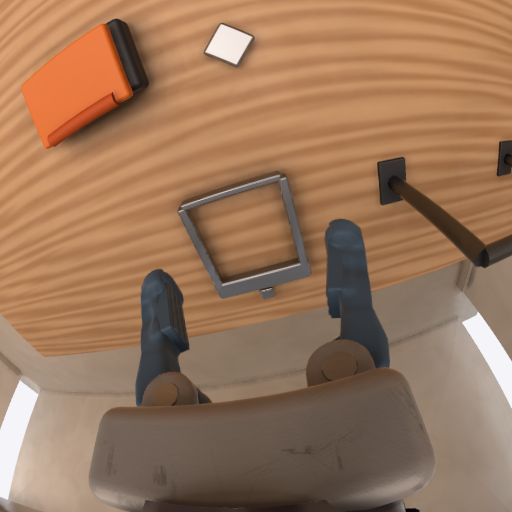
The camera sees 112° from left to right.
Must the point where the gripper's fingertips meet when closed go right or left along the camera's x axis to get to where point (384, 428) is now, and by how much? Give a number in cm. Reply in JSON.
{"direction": "right", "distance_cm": 2.5}

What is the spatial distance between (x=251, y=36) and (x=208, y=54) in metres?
0.046

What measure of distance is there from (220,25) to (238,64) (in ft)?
0.155

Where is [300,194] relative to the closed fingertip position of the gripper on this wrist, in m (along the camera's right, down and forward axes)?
(0.057, -0.076, 0.180)

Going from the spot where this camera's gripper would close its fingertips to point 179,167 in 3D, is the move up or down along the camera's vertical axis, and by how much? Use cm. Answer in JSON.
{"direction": "up", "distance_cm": 10.3}

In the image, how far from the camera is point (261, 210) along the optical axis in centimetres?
31.3

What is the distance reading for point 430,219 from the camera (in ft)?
0.706

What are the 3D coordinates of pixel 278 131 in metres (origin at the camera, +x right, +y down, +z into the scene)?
(0.024, -0.134, 0.259)

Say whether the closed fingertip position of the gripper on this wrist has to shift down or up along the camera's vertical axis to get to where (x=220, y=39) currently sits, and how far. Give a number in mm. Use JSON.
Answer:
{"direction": "up", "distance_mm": 213}

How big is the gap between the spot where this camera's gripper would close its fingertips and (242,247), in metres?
0.220

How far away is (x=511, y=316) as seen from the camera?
1.009 m

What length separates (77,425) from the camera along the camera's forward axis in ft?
6.296

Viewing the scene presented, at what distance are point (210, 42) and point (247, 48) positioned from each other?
37 mm

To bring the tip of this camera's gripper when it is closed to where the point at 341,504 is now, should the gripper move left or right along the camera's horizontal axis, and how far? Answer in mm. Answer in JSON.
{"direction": "right", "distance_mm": 17}

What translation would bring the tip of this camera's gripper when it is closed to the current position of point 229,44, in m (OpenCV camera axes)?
(-0.022, -0.209, 0.072)

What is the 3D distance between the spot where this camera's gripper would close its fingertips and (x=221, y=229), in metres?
0.209

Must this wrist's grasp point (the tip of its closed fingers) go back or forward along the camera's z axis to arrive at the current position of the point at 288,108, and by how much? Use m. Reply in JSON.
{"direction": "forward", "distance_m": 0.121}

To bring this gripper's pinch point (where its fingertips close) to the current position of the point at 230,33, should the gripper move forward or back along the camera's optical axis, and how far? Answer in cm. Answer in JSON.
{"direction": "forward", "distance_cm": 6.5}

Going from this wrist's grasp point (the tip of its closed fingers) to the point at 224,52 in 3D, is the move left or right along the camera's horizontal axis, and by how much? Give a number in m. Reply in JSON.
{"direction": "left", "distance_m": 0.027}

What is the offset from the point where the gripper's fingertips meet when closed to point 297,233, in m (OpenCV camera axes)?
(0.054, -0.031, 0.193)
